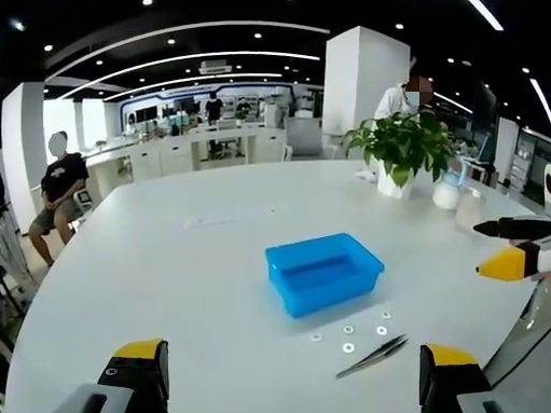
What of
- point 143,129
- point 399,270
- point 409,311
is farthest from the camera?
point 143,129

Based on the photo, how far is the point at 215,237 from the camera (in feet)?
1.684

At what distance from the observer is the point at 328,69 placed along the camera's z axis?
120.33 inches

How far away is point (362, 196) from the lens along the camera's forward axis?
0.739m

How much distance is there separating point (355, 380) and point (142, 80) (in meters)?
6.455

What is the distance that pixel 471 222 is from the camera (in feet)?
1.591

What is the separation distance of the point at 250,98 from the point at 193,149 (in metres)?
3.519

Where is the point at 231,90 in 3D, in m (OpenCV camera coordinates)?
(-1.173, -3.005, 5.224)

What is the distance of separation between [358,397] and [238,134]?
2805mm

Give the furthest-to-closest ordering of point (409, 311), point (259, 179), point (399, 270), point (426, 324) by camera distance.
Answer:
point (259, 179), point (399, 270), point (409, 311), point (426, 324)

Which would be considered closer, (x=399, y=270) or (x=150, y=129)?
(x=399, y=270)

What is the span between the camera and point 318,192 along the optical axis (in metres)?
0.771

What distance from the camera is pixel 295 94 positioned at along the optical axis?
18.140 ft

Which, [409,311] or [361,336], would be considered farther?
[409,311]

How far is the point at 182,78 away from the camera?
475.0 centimetres

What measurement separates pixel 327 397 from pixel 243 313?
6.93 inches

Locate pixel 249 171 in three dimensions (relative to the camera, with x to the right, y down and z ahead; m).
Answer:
(-0.117, -0.155, 1.010)

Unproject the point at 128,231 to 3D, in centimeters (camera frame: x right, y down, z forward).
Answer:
(-42.4, 5.8, 55.3)

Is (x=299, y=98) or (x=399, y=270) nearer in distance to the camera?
(x=399, y=270)

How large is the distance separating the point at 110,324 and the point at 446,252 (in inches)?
28.57

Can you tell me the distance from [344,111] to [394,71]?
39.74 inches

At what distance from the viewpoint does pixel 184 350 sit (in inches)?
9.74

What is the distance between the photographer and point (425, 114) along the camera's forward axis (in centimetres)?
58.8
